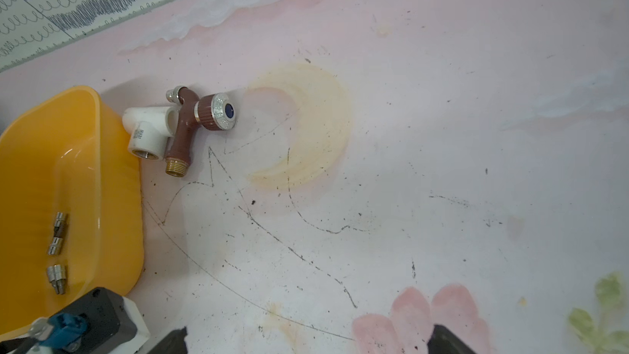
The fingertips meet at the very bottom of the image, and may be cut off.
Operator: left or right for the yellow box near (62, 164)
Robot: Left for the yellow box near (62, 164).
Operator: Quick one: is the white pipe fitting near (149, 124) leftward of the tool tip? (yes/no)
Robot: Yes.
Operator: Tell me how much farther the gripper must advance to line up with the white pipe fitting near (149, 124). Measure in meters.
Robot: Approximately 0.239 meters.
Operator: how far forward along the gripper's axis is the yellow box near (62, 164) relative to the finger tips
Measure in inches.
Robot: 10.9 inches or so.
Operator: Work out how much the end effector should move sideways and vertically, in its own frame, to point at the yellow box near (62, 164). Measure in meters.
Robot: The gripper should go 0.345 meters left and 0.038 meters down.
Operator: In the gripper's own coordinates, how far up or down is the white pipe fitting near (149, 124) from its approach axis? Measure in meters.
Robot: It's 0.022 meters up in the gripper's frame.
